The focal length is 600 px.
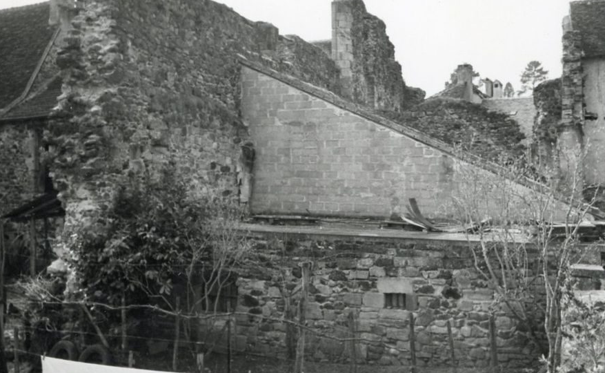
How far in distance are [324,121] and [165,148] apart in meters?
3.31

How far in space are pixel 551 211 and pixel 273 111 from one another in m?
6.22

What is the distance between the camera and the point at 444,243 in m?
9.49

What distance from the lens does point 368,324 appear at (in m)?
9.91

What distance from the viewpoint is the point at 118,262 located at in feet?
31.4

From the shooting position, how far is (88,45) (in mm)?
10179

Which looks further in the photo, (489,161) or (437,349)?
(489,161)

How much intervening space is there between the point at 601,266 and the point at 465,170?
2.70 meters

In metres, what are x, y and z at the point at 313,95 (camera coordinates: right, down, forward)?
(0.23, -1.89, 12.47)

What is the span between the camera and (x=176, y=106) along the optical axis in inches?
443

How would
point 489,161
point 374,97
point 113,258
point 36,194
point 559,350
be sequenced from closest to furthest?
point 559,350 → point 113,258 → point 489,161 → point 36,194 → point 374,97

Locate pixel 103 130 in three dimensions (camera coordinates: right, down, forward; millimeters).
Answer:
(-3241, -909, 9964)

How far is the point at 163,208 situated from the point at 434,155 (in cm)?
509

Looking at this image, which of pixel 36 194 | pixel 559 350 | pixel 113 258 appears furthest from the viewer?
pixel 36 194

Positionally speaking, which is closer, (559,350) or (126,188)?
(559,350)

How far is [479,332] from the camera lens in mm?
9403

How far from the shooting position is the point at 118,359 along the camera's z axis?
383 inches

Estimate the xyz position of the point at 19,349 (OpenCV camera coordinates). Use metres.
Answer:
(-4.74, 2.74, 10.35)

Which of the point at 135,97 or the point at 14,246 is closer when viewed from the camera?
the point at 135,97

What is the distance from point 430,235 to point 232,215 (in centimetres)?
398

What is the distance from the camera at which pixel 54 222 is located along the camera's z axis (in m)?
17.5

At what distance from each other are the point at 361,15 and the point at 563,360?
17695mm

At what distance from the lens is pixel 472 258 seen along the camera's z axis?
941 cm
